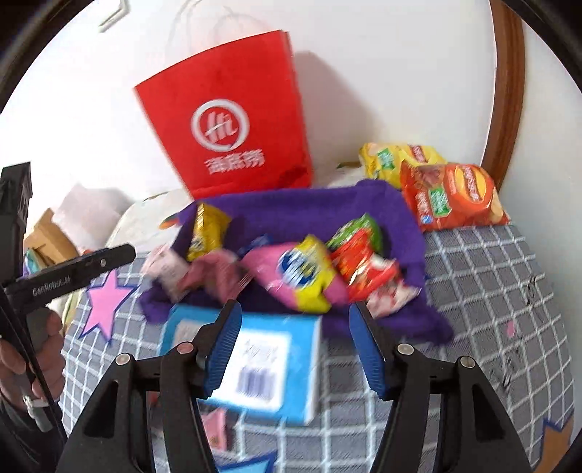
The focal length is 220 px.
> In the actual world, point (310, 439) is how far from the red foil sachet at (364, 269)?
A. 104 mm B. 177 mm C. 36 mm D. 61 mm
B.
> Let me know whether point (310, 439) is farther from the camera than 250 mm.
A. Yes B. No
B.
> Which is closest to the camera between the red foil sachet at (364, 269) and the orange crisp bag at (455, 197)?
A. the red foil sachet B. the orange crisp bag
A.
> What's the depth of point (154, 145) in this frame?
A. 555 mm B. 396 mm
B.
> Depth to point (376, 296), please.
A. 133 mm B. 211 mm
B.
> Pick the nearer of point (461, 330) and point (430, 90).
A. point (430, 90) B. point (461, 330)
B.
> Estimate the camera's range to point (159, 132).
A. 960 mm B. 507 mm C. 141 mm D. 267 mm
D.
